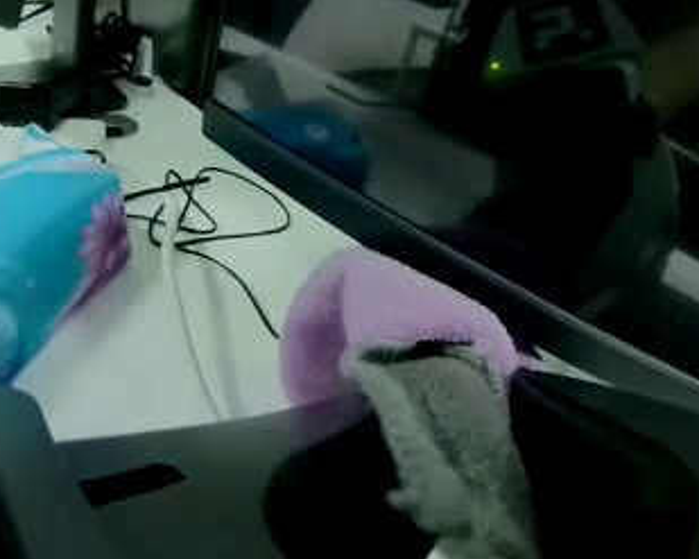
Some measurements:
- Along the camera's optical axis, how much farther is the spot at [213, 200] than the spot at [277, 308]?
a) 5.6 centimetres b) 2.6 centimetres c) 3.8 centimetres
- a
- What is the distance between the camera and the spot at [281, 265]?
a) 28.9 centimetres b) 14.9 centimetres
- a
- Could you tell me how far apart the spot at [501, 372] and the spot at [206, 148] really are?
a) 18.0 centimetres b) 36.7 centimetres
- b
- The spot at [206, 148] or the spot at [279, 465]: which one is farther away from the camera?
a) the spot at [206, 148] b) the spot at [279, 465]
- a
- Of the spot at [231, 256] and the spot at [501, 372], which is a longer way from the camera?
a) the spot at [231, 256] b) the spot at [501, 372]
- a
